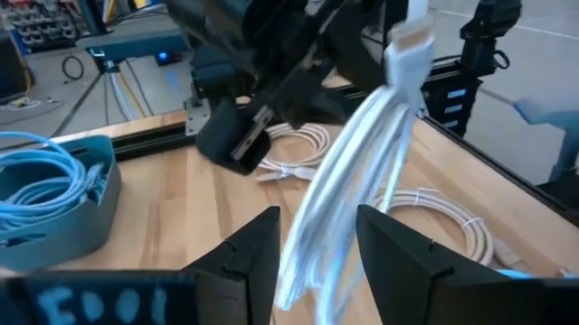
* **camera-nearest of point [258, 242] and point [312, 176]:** point [258, 242]
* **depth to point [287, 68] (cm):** 18.6
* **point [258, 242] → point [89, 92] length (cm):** 422.3
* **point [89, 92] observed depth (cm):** 343.7
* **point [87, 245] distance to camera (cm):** 37.3
